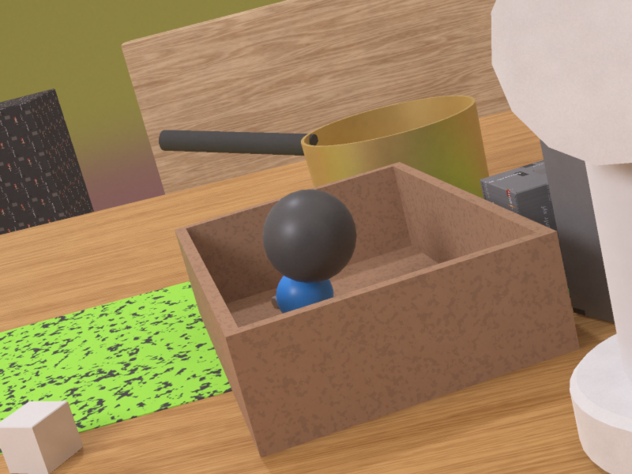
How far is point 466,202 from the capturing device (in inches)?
27.78

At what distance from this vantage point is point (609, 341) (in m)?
0.53

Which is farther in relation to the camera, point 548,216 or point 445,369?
point 548,216

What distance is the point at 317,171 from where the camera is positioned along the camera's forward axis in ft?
3.10

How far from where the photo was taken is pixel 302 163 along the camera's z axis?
1389 mm

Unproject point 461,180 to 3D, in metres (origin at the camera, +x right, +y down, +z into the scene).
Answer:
(0.131, -0.051, 0.922)

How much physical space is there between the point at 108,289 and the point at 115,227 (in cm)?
29.1

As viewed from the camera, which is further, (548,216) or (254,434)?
(548,216)

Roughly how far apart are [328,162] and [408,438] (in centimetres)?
41.1

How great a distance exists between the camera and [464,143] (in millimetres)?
921

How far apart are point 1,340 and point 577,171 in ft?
1.84

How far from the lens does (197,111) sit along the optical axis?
2.11 metres

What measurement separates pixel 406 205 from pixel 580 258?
0.24 m

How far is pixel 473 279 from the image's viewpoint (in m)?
0.58

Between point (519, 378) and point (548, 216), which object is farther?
point (548, 216)

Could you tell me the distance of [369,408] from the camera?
0.59 meters

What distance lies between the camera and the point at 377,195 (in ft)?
2.85

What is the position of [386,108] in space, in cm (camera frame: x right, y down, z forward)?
(7.3, -13.2, 105.2)

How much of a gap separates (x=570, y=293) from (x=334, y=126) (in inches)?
17.09

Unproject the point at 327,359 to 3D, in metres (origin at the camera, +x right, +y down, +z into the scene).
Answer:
(0.006, 0.069, 0.574)

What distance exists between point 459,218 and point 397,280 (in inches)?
6.68
